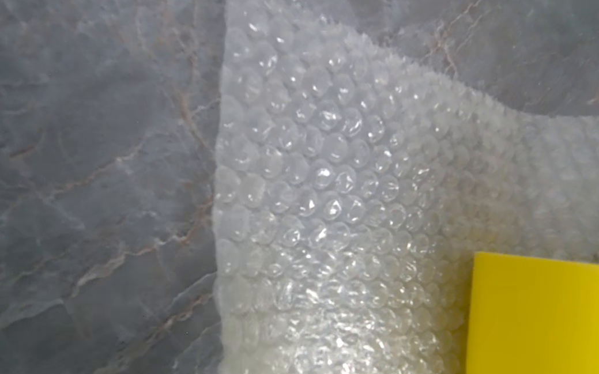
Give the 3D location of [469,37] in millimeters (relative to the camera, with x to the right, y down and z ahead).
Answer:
(77, -62, 179)

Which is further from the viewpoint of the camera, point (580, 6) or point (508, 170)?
point (580, 6)

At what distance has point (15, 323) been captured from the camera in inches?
3.47

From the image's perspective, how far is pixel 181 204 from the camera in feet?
0.36

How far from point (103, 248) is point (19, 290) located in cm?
1.9

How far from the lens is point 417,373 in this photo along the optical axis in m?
0.15

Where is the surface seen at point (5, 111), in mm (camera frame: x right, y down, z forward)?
(-66, -15, 91)

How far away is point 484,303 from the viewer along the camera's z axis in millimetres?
148

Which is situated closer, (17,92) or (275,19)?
(17,92)

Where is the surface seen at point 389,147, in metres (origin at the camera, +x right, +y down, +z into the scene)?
(0.035, -0.013, 0.150)

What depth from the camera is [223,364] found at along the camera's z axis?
0.367 feet

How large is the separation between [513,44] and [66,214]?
206 mm

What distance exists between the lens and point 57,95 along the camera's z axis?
9.6cm

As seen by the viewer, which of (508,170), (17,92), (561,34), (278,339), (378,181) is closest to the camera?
(17,92)

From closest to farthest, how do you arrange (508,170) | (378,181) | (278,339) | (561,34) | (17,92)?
(17,92)
(278,339)
(378,181)
(508,170)
(561,34)

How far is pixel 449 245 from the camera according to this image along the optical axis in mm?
166

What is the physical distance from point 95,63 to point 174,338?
0.229 ft

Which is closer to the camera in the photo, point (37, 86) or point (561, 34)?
point (37, 86)

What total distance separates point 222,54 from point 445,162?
103 millimetres

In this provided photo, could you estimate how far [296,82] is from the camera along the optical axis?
0.13 metres

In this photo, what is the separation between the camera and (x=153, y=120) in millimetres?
107

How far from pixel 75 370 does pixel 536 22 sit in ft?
0.81

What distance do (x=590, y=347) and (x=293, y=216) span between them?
99mm
